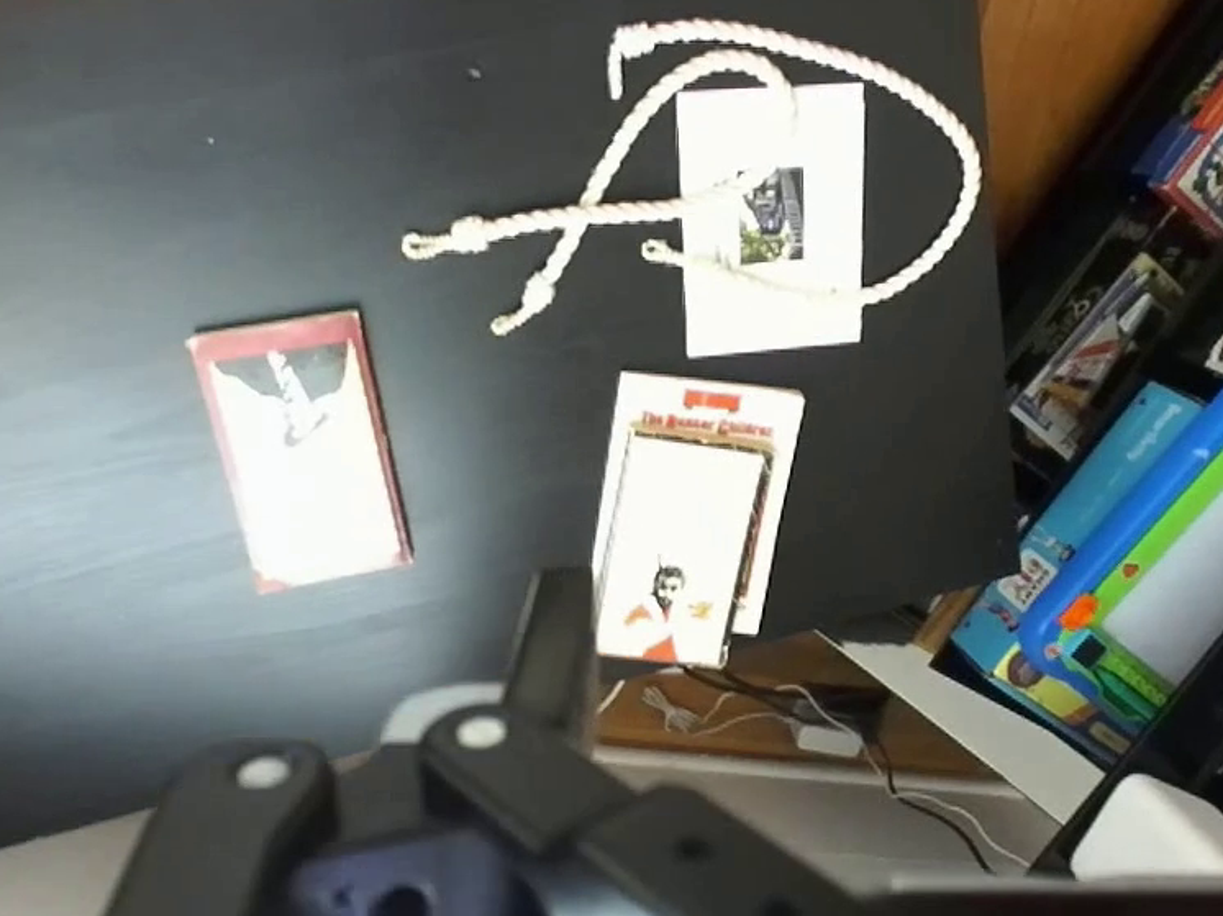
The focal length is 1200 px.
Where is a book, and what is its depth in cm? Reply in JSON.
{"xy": [284, 371], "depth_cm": 80.2}
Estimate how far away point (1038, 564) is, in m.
1.118
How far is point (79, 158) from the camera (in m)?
0.736
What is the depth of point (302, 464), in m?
0.826
